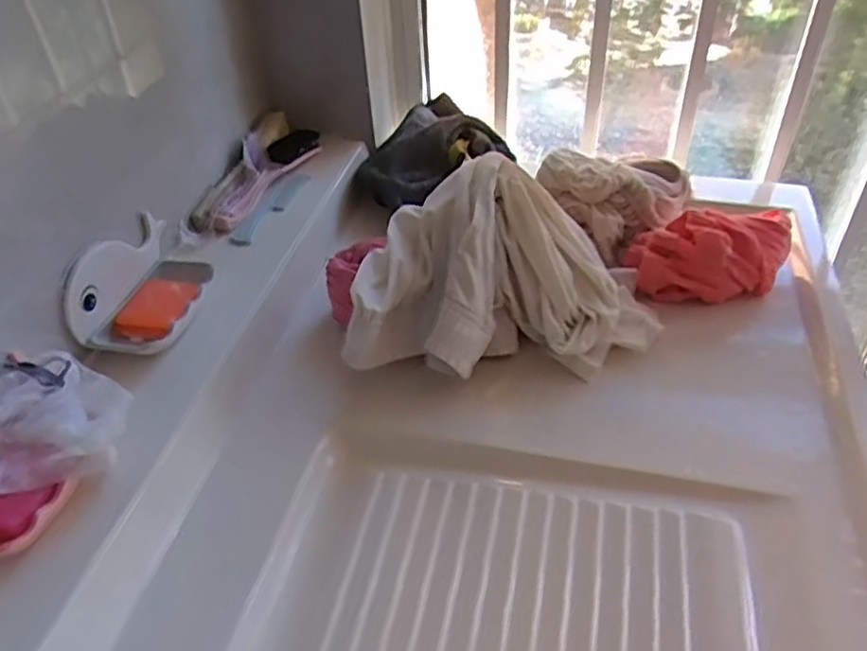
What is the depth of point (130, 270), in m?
0.615
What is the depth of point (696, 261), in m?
0.673
